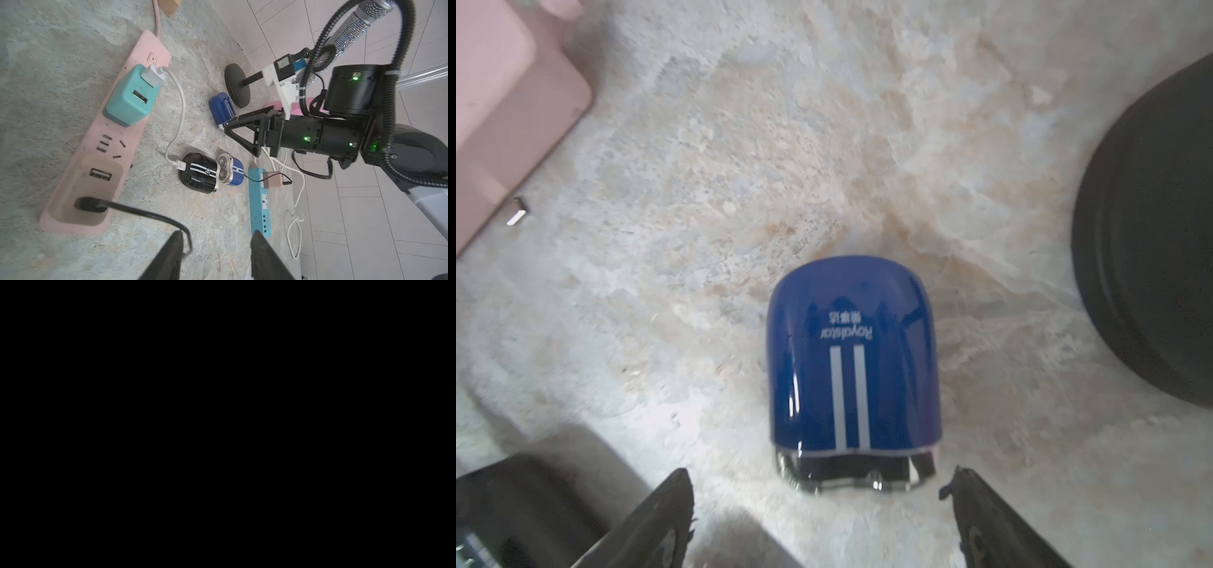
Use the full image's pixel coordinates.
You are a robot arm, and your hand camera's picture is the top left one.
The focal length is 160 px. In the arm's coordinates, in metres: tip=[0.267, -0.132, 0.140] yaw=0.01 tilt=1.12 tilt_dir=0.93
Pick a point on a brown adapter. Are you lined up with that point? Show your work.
Brown adapter: at (92, 184)
Spot straight below the gripper: (123, 221)
Offset right in the image ≈ -0.049 m
Offset up in the image ≈ 0.030 m
Image right, in the arm's axes = (cos(yaw), sin(yaw)) = (cos(0.01), sin(0.01)) = (1.000, 0.010)
Image up, in the arm's axes = (-sin(yaw), cos(yaw)) = (-0.010, 1.000)
Move = offset right · image right + offset up · image up = -0.049 · (1.000, 0.010) + 0.030 · (-0.010, 1.000) = (-0.049, 0.030) m
Goal = tip + move = (0.267, -0.132) + (-0.049, 0.030) = (0.218, -0.102) m
Distance to move = √((-0.049)² + 0.030²) = 0.057 m
Lined up (within 0.02 m)? 0.057 ≥ 0.02, so no
